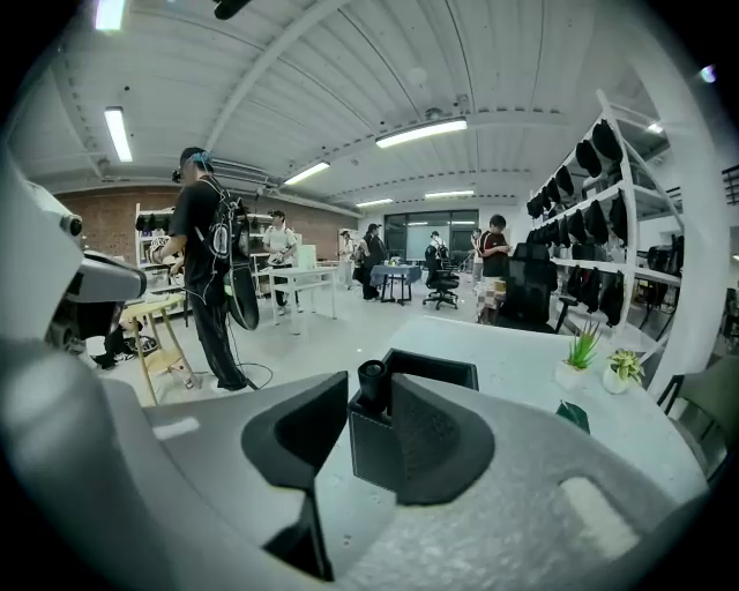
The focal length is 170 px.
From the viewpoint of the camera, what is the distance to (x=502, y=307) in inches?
56.08

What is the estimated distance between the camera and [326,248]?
4.981 metres

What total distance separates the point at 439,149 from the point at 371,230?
1.890 m

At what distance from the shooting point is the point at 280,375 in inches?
51.80

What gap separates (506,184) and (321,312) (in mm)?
4817

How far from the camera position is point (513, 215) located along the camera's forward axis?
373.6cm

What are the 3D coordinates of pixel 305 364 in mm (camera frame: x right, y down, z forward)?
(-604, 703, 1503)

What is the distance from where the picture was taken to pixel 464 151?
7.571 ft

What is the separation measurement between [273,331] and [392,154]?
349.3 cm

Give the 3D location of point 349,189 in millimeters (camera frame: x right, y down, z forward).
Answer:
(-571, -2762, 4436)

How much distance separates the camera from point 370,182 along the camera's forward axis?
399.9 centimetres

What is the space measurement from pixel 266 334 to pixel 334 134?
3.021 m

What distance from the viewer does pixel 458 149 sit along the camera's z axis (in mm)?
2275

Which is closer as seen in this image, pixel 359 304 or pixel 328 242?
pixel 359 304

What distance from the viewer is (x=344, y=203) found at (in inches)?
192.94

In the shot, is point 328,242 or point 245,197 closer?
point 245,197

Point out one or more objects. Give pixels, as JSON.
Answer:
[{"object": "black pen", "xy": [373, 379]}, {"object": "holder", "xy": [380, 447]}]

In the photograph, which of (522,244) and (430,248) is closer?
(522,244)
